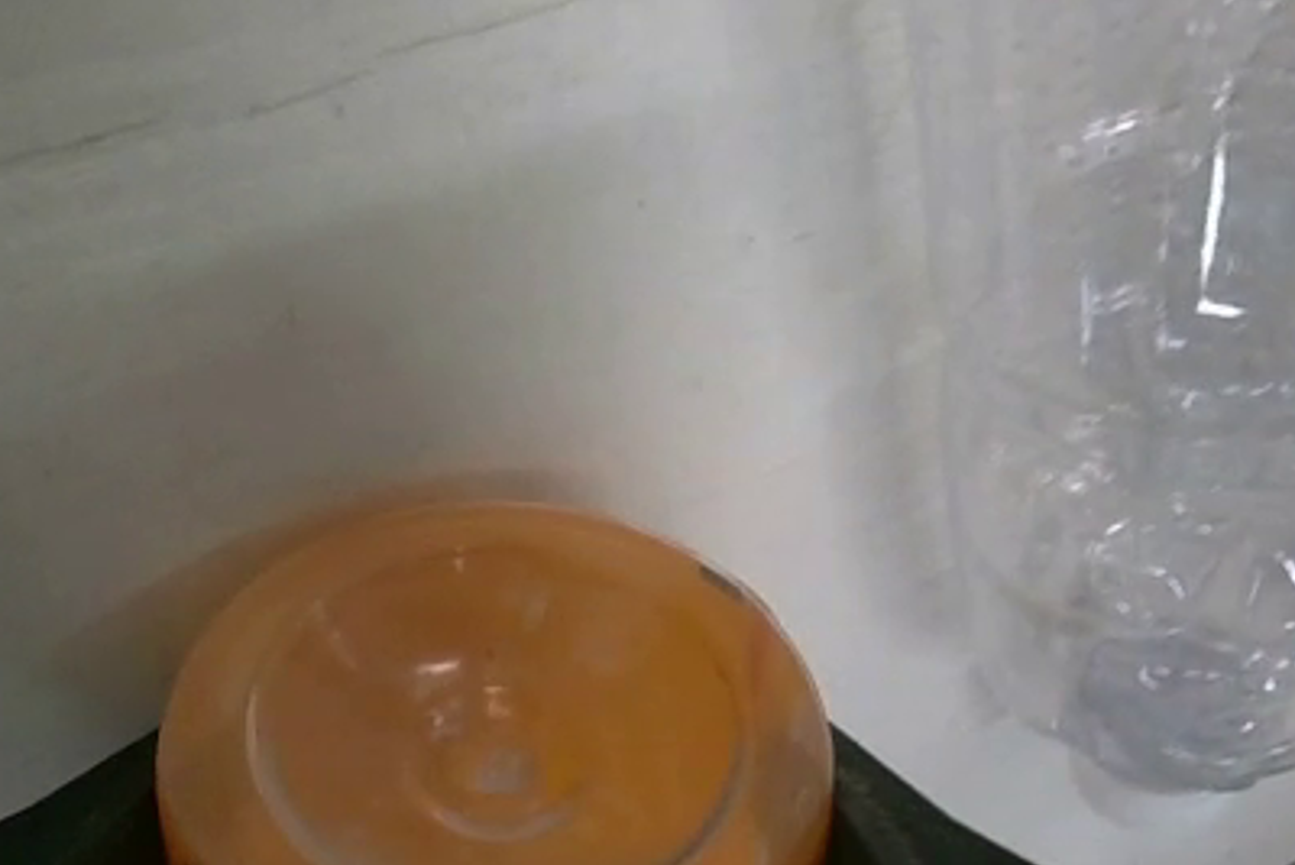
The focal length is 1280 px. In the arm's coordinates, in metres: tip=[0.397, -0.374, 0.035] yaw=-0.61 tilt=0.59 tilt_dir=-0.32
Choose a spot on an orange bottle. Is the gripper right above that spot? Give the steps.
Orange bottle: pixel (496, 762)
Going straight down, the gripper lands at: (502, 741)
Offset right in the picture ≈ -0.012 m
Offset up in the picture ≈ 0.024 m
Picture right, in the arm's axes = (cos(yaw), sin(yaw)) = (cos(-0.61), sin(-0.61)) = (0.820, -0.573)
Picture up, in the arm's axes = (-sin(yaw), cos(yaw)) = (0.573, 0.820)
Move = offset right × picture right + offset up × picture up = -0.012 × (0.820, -0.573) + 0.024 × (0.573, 0.820) = (0.004, 0.027) m
Goal = tip + move = (0.397, -0.374) + (0.004, 0.027) = (0.401, -0.347) m
Length of the move = √(0.004² + 0.027²) = 0.027 m
Lined up (within 0.02 m)? 0.027 ≥ 0.02, so no
